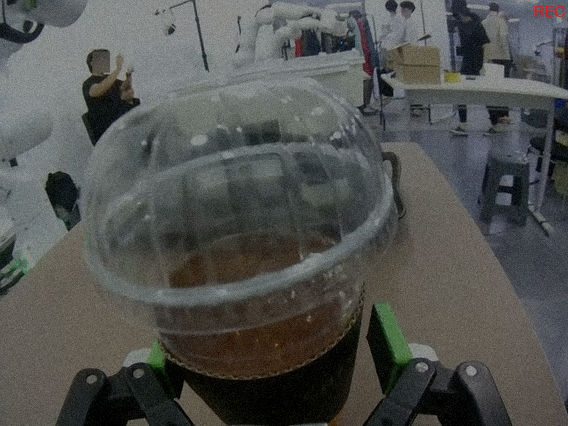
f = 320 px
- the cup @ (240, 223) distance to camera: 6 cm
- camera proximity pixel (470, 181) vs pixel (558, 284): Pixel (558, 284)
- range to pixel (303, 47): 334 cm
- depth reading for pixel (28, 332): 25 cm
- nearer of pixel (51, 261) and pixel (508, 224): Pixel (51, 261)
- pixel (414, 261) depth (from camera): 27 cm
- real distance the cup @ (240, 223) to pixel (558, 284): 179 cm
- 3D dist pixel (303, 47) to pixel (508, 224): 287 cm
